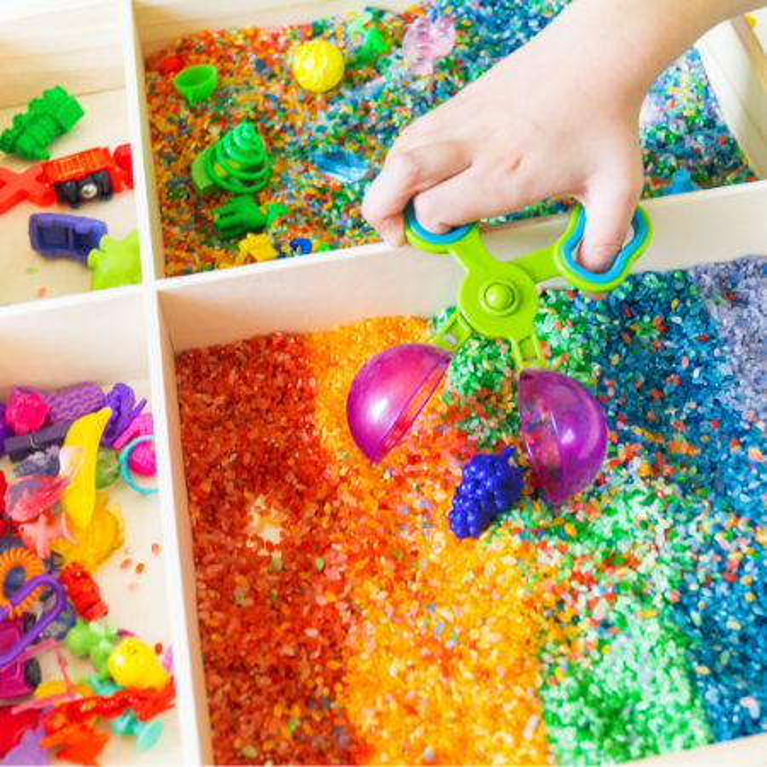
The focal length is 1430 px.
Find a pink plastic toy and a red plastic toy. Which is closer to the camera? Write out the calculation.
Pink plastic toy: pixel (140, 450), depth: about 56.9 cm
Red plastic toy: pixel (84, 176), depth: about 64.8 cm
Depths: 56.9 < 64.8
Closer: pink plastic toy
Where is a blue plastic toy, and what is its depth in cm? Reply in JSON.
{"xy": [484, 493], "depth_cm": 53.1}
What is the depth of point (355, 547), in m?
0.545
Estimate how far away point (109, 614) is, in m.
0.542
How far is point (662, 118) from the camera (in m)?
0.653
